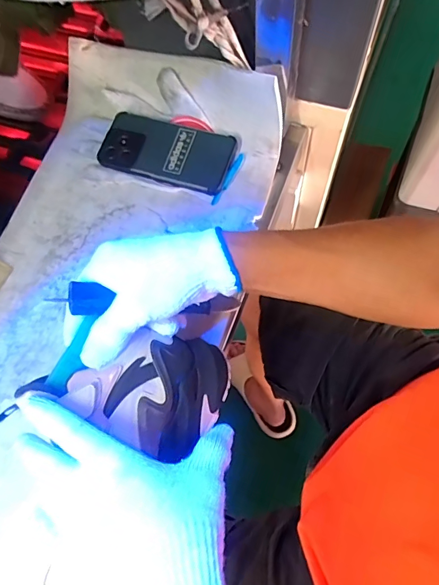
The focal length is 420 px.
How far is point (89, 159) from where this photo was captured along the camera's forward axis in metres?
0.534

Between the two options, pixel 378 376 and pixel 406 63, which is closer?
pixel 378 376

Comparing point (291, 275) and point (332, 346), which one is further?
point (332, 346)

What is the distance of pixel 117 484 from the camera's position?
0.280 m

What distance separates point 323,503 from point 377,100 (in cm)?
87.7

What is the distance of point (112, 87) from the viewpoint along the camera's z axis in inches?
21.83

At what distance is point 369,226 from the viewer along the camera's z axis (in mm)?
359

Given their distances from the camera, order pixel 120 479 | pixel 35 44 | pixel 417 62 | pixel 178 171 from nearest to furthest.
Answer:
pixel 120 479 < pixel 178 171 < pixel 35 44 < pixel 417 62

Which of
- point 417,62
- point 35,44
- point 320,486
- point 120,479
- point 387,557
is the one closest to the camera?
point 120,479

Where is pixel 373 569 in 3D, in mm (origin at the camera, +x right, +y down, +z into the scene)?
(126, 227, 342)

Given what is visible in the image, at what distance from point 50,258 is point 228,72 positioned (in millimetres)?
300

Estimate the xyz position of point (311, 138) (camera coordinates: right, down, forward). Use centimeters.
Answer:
(12.5, -21.0, 56.9)

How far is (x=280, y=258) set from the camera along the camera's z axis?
0.347 metres

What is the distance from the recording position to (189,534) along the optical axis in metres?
0.268

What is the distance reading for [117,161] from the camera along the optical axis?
524mm

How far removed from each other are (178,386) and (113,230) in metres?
0.242

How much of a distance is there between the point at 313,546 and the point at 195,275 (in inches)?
12.41

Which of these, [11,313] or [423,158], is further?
[423,158]

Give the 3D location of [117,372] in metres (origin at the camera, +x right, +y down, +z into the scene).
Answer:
(-0.084, 0.066, 0.344)

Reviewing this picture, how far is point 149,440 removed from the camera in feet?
1.088

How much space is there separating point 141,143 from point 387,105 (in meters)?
0.705

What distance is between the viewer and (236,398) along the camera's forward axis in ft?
3.630

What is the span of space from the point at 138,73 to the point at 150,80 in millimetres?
20
